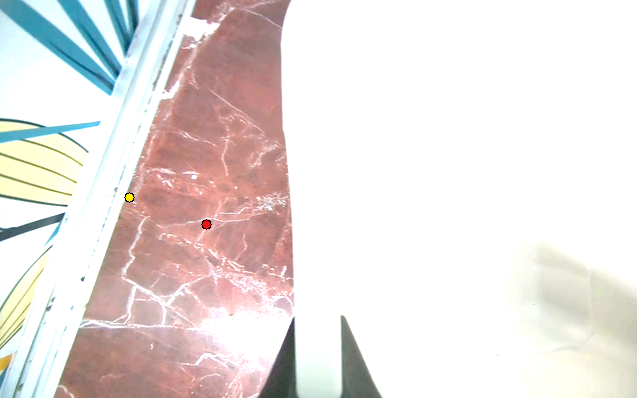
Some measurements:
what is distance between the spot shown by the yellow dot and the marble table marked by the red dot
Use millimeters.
72
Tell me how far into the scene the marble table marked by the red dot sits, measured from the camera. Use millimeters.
211
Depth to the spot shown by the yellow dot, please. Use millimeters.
204
